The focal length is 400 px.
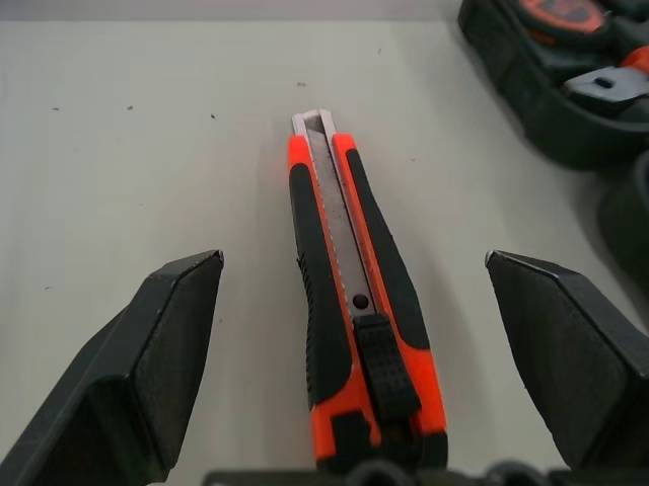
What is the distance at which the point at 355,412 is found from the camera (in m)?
0.083

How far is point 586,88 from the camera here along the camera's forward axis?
17.0cm

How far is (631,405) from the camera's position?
0.059 meters

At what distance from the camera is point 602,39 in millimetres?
193

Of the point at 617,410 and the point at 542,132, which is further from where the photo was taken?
the point at 542,132

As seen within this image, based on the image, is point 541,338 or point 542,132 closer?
point 541,338

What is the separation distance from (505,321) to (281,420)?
0.212 ft

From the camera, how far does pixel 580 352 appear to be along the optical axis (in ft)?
0.219

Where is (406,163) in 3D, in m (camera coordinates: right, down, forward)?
(0.034, -0.034, 0.167)

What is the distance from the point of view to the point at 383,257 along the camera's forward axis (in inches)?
4.30

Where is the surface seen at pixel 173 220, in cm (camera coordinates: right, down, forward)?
(-5.2, -0.9, 14.0)

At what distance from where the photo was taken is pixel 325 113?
0.162m

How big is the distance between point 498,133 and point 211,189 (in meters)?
0.131

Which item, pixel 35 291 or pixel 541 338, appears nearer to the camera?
pixel 541 338

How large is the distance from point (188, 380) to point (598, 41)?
0.234m

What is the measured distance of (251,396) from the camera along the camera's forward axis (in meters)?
0.112
